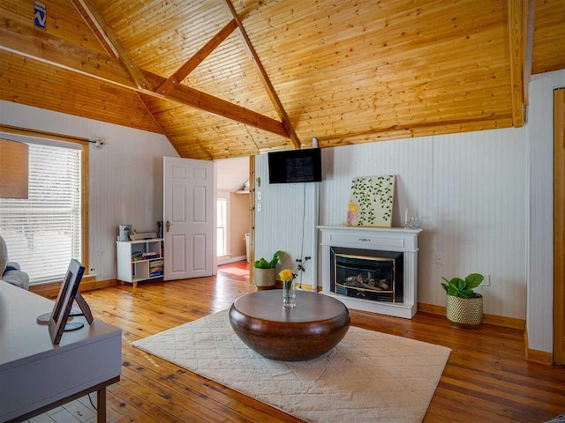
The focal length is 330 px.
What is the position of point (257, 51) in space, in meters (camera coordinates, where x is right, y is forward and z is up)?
(-0.31, 4.05, 1.98)

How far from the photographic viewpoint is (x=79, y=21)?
4.14 m

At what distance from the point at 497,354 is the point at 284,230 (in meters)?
3.16

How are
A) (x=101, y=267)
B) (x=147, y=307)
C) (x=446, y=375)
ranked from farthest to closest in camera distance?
(x=101, y=267) > (x=147, y=307) > (x=446, y=375)

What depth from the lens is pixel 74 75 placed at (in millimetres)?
4605

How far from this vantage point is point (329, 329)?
2494mm

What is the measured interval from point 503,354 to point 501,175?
6.15 feet

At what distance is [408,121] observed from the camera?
13.4 feet

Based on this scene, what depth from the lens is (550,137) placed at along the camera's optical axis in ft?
8.74

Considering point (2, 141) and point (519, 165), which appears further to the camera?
point (519, 165)

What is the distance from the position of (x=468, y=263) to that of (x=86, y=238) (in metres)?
5.30

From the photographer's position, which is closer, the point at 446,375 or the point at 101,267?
the point at 446,375

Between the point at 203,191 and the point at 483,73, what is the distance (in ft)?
15.0

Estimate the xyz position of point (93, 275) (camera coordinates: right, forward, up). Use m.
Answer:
(-2.94, 5.09, -0.99)

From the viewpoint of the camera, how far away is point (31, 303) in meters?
1.72

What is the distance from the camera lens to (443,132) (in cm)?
396

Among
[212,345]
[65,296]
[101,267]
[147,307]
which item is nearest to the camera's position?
[65,296]

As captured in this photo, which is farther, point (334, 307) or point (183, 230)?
point (183, 230)

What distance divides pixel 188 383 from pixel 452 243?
3.23 m

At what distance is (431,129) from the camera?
13.2 ft

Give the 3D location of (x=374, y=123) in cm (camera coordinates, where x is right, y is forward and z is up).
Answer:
(121, 430, 115)

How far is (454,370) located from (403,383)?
0.54m

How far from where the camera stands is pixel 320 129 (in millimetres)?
4727
